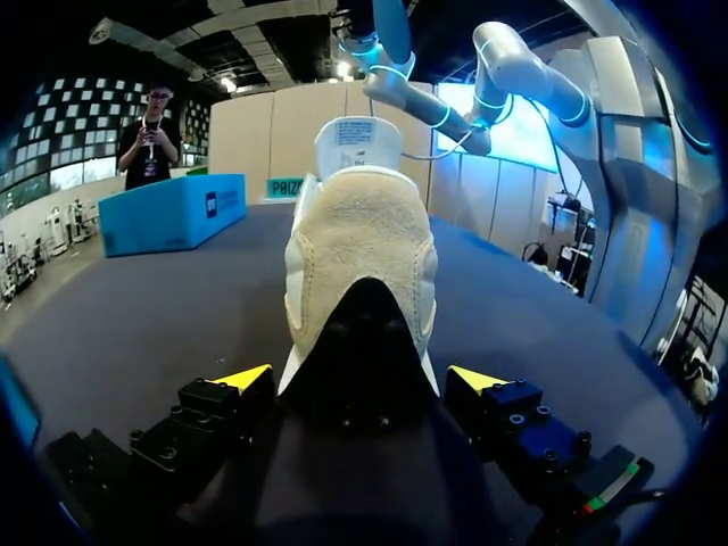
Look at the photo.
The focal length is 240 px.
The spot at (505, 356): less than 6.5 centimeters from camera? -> no
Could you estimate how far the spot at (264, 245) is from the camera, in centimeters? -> About 40.1 centimeters.
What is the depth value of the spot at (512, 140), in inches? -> Roughly 54.3 inches from the viewpoint.
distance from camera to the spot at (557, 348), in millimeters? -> Depth: 165 millimeters.
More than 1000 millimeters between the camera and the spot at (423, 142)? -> yes
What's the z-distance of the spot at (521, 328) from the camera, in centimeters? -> Looks like 20.0 centimeters.
